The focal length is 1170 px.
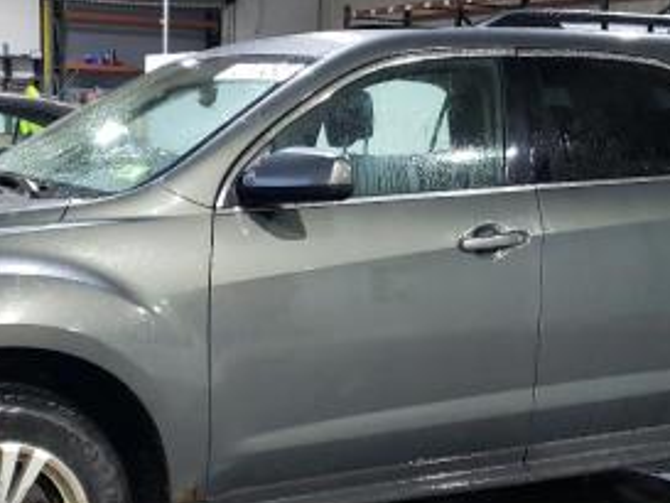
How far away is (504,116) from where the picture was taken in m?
3.61

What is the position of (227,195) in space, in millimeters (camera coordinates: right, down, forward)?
(-288, -150, 3099)

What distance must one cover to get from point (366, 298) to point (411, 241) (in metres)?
0.22

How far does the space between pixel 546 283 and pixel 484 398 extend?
0.39 m

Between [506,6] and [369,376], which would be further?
[506,6]

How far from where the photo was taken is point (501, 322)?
346 cm

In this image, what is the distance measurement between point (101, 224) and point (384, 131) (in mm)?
921

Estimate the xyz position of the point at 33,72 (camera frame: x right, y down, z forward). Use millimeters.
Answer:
(-5203, -3087, 19883)

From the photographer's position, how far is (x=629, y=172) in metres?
3.77

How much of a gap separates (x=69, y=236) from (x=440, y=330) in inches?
43.2

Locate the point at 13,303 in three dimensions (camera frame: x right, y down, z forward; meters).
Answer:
(-0.77, 0.12, 2.77)

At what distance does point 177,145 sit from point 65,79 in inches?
673

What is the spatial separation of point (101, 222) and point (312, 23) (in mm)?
20641

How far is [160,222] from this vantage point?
3.00 m

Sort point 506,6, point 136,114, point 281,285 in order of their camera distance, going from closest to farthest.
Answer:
point 281,285 → point 136,114 → point 506,6

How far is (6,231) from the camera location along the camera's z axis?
285cm

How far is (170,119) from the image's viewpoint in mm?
3586

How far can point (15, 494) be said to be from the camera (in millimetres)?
2838

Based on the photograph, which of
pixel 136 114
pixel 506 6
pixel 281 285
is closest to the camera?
pixel 281 285

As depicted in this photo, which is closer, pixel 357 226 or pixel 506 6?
pixel 357 226

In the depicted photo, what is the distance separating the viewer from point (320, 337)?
3.17 metres

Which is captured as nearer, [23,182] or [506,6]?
[23,182]

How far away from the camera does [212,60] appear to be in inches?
153
